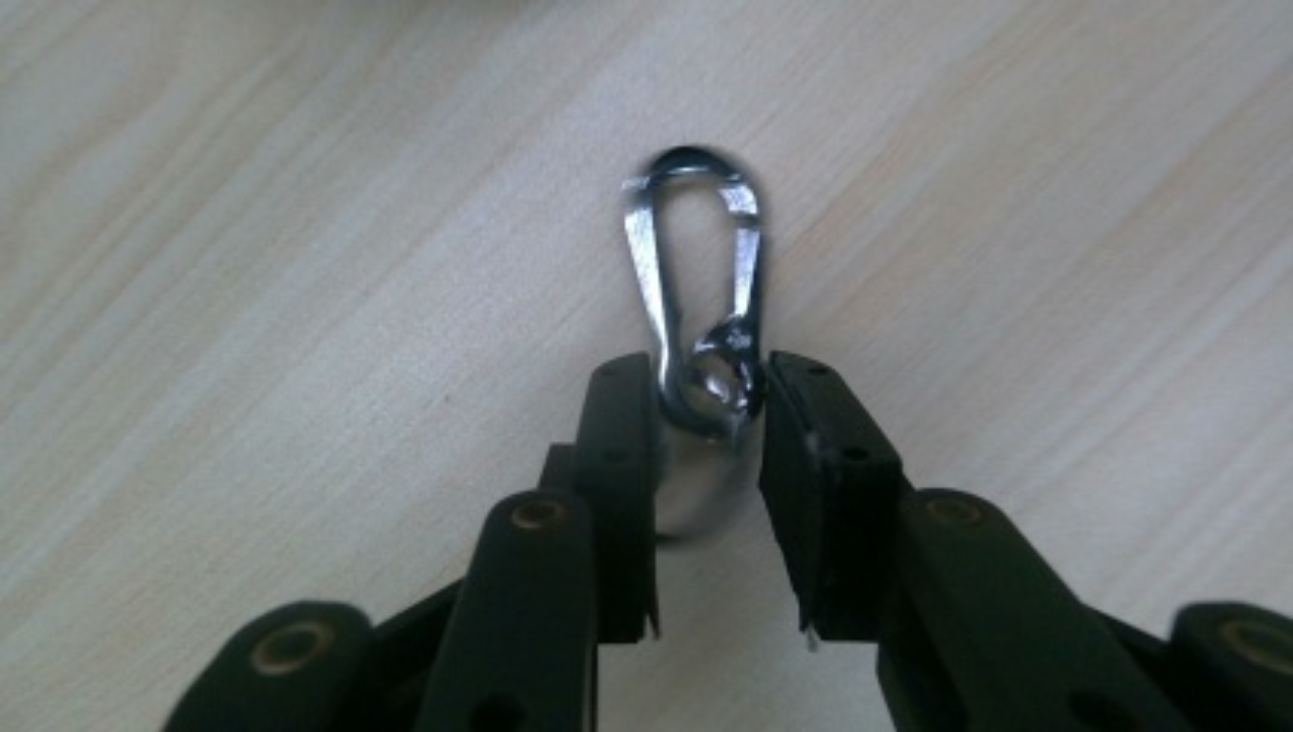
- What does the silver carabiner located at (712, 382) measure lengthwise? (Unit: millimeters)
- It's 50 mm long.
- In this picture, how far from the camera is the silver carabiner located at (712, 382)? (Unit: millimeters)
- Roughly 117 mm.
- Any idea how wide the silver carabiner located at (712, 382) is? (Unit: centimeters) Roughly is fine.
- Just about 2 cm.
